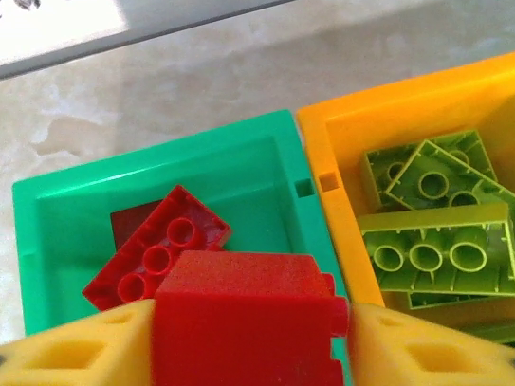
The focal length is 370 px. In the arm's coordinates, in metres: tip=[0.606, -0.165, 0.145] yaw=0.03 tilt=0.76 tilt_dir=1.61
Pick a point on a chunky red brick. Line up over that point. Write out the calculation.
Chunky red brick: at (239, 318)
Where the gripper would land: (254, 320)
Offset right in the picture ≈ -0.003 m
Offset up in the picture ≈ 0.001 m
Picture right, in the arm's axes = (cos(yaw), sin(yaw)) = (cos(0.03), sin(0.03)) = (1.000, 0.030)
Picture up, in the arm's axes = (-sin(yaw), cos(yaw)) = (-0.030, 1.000)
Move = offset right * picture right + offset up * picture up = -0.003 * (1.000, 0.030) + 0.001 * (-0.030, 1.000) = (-0.003, 0.001) m
New position = tip + move = (0.606, -0.165) + (-0.003, 0.001) = (0.603, -0.164) m
Length of the move = sqrt((-0.003)^2 + 0.001^2) = 0.003 m
Lined up to begin with (within 0.02 m)? 0.003 < 0.02, so yes
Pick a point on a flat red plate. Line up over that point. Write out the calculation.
Flat red plate: at (158, 255)
Where the gripper would land: (254, 320)
Offset right in the picture ≈ -0.044 m
Offset up in the picture ≈ 0.024 m
Picture right, in the arm's axes = (cos(yaw), sin(yaw)) = (cos(0.03), sin(0.03)) = (1.000, 0.030)
Picture up, in the arm's axes = (-sin(yaw), cos(yaw)) = (-0.030, 1.000)
Move = offset right * picture right + offset up * picture up = -0.044 * (1.000, 0.030) + 0.024 * (-0.030, 1.000) = (-0.045, 0.023) m
New position = tip + move = (0.606, -0.165) + (-0.045, 0.023) = (0.561, -0.142) m
Length of the move = sqrt((-0.045)^2 + 0.023^2) = 0.051 m
Lined up to begin with (within 0.02 m)? 0.051 >= 0.02, so no
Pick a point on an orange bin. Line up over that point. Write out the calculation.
Orange bin: at (410, 96)
Where the gripper would land: (254, 320)
Offset right in the picture ≈ 0.064 m
Offset up in the picture ≈ 0.086 m
Picture right, in the arm's axes = (cos(yaw), sin(yaw)) = (cos(0.03), sin(0.03)) = (1.000, 0.030)
Picture up, in the arm's axes = (-sin(yaw), cos(yaw)) = (-0.030, 1.000)
Move = offset right * picture right + offset up * picture up = 0.064 * (1.000, 0.030) + 0.086 * (-0.030, 1.000) = (0.061, 0.088) m
New position = tip + move = (0.606, -0.165) + (0.061, 0.088) = (0.667, -0.077) m
Length of the move = sqrt(0.061^2 + 0.088^2) = 0.107 m
Lined up to begin with (within 0.02 m)? 0.107 >= 0.02, so no
